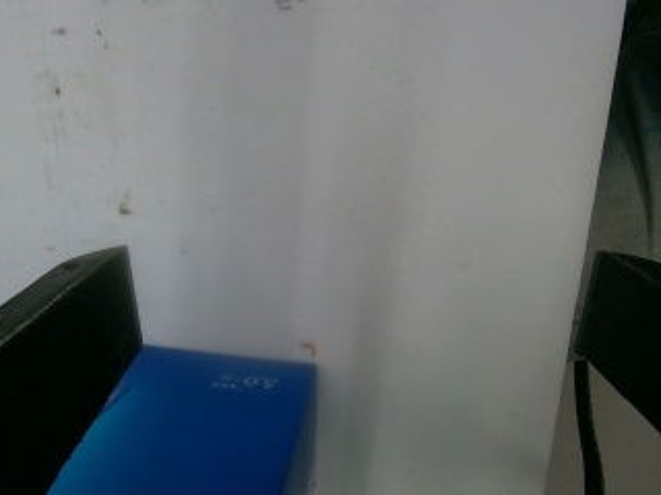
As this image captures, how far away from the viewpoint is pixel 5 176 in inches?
10.37

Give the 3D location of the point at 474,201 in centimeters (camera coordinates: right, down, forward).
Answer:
(7.6, -2.5, 24.1)

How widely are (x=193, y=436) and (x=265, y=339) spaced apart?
0.079 metres

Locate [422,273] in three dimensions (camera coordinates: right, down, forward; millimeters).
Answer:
(51, 14, 252)

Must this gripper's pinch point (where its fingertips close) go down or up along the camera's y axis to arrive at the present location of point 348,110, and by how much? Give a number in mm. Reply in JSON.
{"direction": "up", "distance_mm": 80}

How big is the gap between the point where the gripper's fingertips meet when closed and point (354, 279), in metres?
0.143

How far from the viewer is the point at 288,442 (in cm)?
20.1

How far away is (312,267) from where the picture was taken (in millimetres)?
257

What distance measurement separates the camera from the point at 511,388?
263 millimetres

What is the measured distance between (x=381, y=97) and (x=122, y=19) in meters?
0.145

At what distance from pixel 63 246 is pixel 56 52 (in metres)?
0.113

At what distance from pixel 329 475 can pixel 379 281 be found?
135mm

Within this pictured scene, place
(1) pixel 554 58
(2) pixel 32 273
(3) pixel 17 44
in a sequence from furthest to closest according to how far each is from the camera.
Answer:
1. (2) pixel 32 273
2. (3) pixel 17 44
3. (1) pixel 554 58

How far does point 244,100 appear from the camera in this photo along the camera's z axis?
240 mm

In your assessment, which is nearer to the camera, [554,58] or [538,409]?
[554,58]

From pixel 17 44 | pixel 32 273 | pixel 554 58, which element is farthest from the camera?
pixel 32 273

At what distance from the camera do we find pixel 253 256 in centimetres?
25.9

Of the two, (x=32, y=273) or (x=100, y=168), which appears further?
(x=32, y=273)

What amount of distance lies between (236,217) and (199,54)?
0.294 ft

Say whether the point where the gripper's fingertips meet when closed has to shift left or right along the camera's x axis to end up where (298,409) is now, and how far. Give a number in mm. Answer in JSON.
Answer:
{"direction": "left", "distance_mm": 21}

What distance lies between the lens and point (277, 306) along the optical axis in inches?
10.42

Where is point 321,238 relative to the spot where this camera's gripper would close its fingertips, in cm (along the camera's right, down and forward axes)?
(-1.0, -1.3, 13.9)

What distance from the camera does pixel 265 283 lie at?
26.2cm

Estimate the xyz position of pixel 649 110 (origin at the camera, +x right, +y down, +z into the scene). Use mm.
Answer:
(236, -102, 339)

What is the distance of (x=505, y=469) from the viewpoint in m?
0.275

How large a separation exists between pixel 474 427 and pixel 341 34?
0.771 ft
